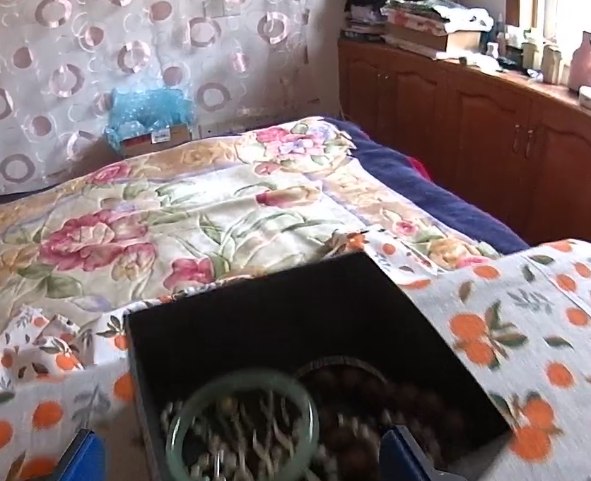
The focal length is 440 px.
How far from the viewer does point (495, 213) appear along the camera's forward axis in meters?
1.492

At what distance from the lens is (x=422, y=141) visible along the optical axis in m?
1.753

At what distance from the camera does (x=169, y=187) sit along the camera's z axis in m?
1.101

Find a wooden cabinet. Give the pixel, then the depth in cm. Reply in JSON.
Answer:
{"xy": [563, 150], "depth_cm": 115.4}

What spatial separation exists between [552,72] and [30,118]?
206.2 centimetres

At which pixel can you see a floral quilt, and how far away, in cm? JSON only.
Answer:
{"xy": [138, 228], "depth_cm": 93.5}

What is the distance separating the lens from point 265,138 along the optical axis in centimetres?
132.8

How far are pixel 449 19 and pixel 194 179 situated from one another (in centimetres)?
112.8

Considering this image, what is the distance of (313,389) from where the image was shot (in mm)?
209

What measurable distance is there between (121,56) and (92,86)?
18.1 cm

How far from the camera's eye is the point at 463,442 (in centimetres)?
15.5

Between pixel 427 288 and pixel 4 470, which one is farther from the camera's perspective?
pixel 427 288

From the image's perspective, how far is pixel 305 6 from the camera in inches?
73.54

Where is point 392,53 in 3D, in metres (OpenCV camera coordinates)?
(0.431, -0.821, 1.743)

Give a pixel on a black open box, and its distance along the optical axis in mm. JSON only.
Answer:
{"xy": [387, 291], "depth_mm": 208}

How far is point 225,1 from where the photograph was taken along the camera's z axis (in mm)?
1719

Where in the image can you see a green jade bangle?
[243,439]

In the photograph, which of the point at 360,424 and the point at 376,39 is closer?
the point at 360,424

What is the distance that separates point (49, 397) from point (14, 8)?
1.816m

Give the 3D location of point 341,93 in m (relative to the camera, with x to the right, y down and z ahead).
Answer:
(0.247, -0.772, 2.178)
